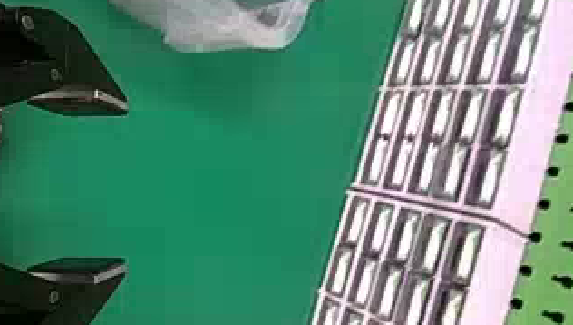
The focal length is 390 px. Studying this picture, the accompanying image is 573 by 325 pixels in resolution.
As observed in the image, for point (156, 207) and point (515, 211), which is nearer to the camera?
point (156, 207)

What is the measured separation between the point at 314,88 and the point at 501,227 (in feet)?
0.974

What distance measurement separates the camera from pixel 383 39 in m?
0.627

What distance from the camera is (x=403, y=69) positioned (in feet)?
1.999

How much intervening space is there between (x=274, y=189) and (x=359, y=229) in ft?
0.497

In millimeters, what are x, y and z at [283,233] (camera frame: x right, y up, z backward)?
(-4, -98, -534)

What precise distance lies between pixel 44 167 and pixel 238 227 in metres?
0.221

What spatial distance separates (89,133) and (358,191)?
0.384 meters

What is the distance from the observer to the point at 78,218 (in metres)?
0.357

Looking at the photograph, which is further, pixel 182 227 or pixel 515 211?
pixel 515 211

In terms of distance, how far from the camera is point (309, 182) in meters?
0.555

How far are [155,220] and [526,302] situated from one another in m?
0.509

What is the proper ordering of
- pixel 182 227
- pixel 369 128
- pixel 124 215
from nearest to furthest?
pixel 124 215 → pixel 182 227 → pixel 369 128

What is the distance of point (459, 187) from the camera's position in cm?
49.0

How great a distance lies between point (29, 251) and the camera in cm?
33.3

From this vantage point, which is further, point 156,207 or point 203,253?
point 203,253

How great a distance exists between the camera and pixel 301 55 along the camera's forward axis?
20.41 inches

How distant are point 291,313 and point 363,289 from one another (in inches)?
4.42

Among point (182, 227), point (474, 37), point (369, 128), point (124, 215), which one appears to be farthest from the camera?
point (369, 128)

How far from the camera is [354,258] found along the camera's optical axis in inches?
22.25

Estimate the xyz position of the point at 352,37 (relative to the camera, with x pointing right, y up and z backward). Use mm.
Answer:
(96, 181, -580)

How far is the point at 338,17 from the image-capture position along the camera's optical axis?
1.819 feet

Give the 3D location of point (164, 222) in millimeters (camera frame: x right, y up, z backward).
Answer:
(-130, -64, -414)
